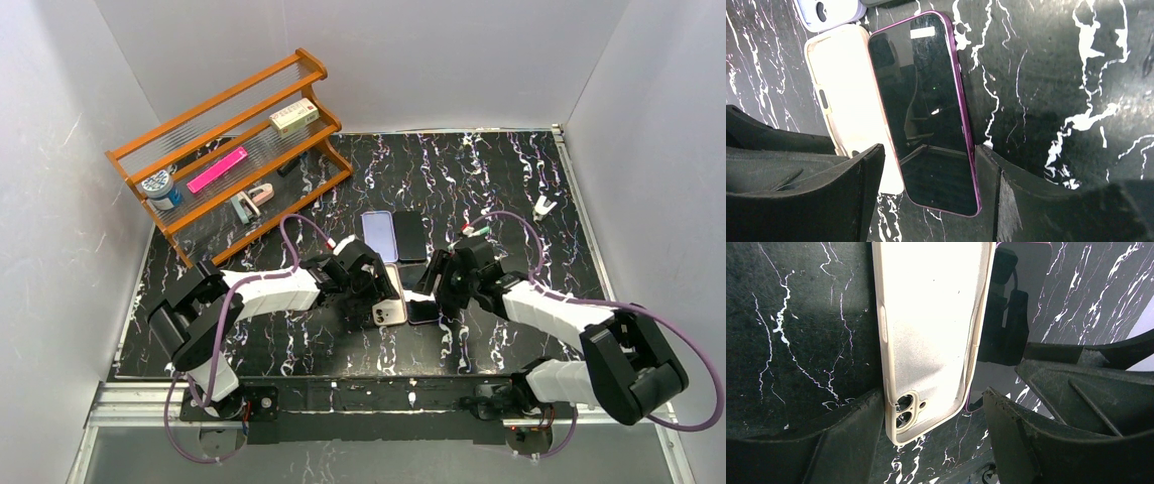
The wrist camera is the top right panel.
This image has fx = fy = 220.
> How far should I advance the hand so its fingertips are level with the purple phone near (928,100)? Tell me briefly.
1.1 in forward.
